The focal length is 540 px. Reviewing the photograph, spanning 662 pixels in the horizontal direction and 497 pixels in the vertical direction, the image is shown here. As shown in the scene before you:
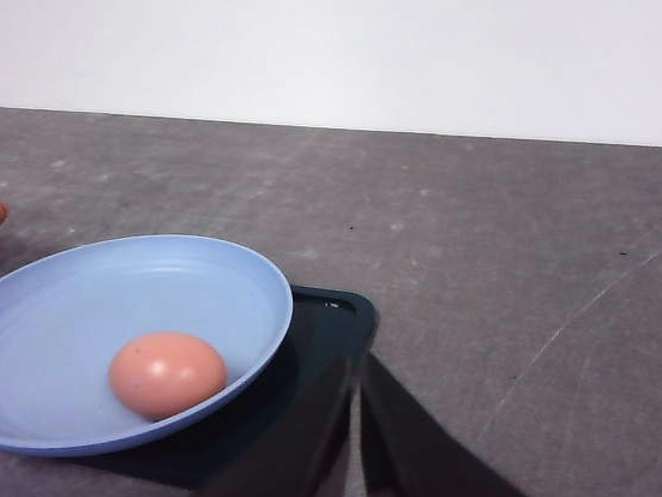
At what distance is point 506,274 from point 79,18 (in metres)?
0.684

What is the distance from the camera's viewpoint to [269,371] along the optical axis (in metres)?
0.322

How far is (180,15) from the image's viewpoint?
72.4 centimetres

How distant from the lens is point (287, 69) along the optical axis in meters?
0.723

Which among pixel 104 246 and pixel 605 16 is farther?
pixel 605 16

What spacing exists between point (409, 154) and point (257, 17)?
268 mm

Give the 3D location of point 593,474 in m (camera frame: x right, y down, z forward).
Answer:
(0.125, 0.108, 0.257)

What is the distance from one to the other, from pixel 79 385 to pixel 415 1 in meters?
0.554

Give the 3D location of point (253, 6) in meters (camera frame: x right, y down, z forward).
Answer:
(-0.098, -0.309, 0.695)

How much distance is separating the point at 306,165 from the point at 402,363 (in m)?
0.346

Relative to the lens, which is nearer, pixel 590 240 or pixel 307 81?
pixel 590 240

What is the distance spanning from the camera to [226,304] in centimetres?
36.8

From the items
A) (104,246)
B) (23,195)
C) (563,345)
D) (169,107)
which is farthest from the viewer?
(169,107)

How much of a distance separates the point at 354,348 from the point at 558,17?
49.7 cm

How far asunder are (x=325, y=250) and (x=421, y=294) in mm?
98

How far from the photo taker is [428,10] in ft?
2.116

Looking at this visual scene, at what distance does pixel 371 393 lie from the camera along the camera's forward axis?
0.102 metres

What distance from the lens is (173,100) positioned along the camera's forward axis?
78.7 cm

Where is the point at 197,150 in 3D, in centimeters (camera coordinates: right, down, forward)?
(-16.4, -12.0, 67.3)

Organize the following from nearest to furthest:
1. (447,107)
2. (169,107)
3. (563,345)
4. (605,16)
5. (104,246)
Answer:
(563,345) → (104,246) → (605,16) → (447,107) → (169,107)

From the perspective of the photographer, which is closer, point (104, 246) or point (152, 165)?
point (104, 246)

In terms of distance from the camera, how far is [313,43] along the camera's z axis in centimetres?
69.8

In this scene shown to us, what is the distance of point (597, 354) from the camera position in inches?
12.96
